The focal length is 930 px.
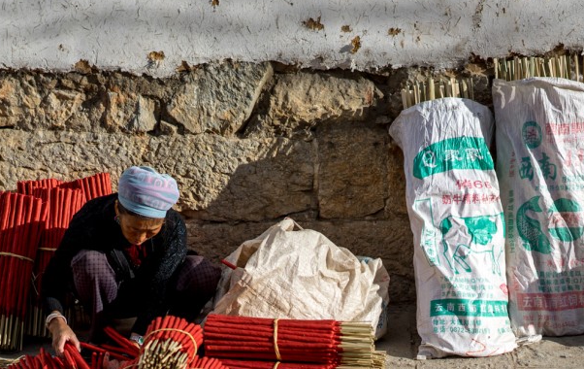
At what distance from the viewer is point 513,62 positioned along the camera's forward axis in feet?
14.8

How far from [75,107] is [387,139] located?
63.4 inches

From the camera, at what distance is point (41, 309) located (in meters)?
4.52

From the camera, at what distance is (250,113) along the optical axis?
475cm

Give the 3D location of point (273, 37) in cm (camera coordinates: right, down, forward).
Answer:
(-9, -73, 466)

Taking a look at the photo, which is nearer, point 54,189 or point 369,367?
point 369,367

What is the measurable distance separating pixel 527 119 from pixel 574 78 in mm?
371

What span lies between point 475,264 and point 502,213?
1.11 ft

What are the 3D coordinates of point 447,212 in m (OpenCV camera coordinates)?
(0.71, 0.13, 4.24)

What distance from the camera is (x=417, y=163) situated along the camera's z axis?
4344mm

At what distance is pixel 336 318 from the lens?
4160 mm

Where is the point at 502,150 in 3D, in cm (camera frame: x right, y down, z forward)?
(101, -16, 442)

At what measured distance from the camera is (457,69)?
4.61 m

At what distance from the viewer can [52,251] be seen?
4579mm

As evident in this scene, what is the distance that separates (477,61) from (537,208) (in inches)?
32.1

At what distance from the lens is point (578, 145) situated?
430 centimetres

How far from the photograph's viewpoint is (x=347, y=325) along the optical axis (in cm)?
369

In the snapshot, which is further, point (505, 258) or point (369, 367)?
point (505, 258)

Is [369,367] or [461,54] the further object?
[461,54]

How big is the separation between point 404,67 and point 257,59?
74cm

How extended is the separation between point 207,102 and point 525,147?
1.59 metres
